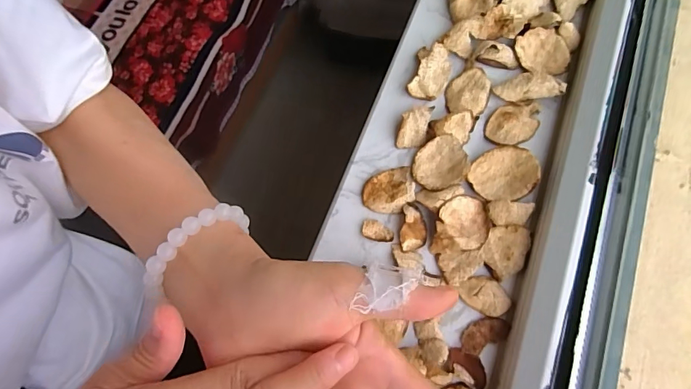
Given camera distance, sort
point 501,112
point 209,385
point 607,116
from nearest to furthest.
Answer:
point 209,385, point 607,116, point 501,112

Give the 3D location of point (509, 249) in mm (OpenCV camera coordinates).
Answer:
(125, 42, 325)

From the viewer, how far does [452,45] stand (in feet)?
1.26

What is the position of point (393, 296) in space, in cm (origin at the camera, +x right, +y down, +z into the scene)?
(2.2, 4.7, 19.7)

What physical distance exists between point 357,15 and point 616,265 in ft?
3.29

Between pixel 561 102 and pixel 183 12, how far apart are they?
28.75 inches

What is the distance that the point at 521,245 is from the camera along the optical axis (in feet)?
1.07

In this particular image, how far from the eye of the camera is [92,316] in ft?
1.15

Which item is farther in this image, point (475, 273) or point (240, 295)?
point (475, 273)

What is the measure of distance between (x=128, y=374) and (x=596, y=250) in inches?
11.76

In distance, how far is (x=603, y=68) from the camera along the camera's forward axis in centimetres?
35.4

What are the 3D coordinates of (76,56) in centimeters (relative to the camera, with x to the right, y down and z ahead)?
(-17.0, -8.7, 26.6)

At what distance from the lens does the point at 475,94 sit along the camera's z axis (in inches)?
14.41

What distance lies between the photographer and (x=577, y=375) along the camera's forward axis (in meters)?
0.27

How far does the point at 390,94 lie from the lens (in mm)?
377

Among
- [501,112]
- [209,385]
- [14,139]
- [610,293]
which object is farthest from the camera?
[501,112]

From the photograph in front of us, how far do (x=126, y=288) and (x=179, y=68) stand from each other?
0.53 metres

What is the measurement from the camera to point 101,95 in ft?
0.92

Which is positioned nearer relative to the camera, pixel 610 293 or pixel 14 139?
pixel 14 139

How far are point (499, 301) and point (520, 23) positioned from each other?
23.9 cm

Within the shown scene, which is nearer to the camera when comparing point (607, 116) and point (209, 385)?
point (209, 385)

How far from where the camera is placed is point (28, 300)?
0.27 m

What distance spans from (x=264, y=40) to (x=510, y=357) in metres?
0.88
